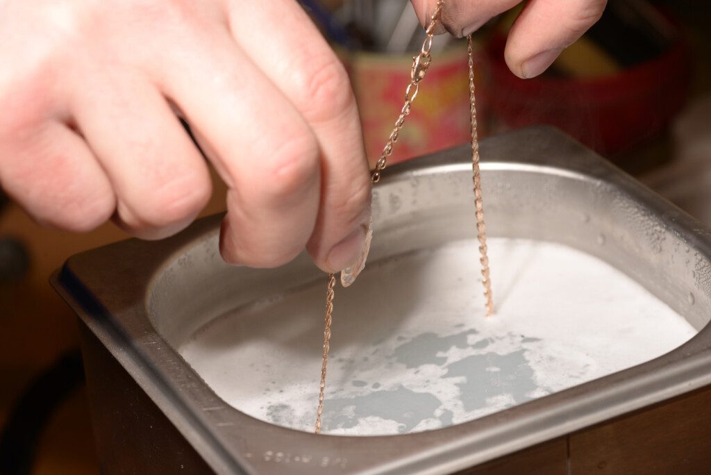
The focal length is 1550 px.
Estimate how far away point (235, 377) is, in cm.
41.9
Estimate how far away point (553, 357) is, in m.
0.415
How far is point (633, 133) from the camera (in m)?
0.729
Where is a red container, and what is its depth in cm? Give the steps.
Pixel: (591, 99)
Opposite edges: (482, 94), (684, 99)
Span in the image = sqrt((684 - 482)^2 + (99 - 94)^2) = 202 px
Real span: about 9.2 cm
Depth = focal length * real span / span in the image = 1550 * 9.2 / 202 = 70.6 cm
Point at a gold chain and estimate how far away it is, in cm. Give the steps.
Pixel: (477, 190)
Opposite edges: (469, 37), (487, 314)
Span in the image = sqrt((487 - 469)^2 + (314 - 37)^2) = 278 px
Real span: about 7.8 cm
Depth = focal length * real span / span in the image = 1550 * 7.8 / 278 = 43.5 cm
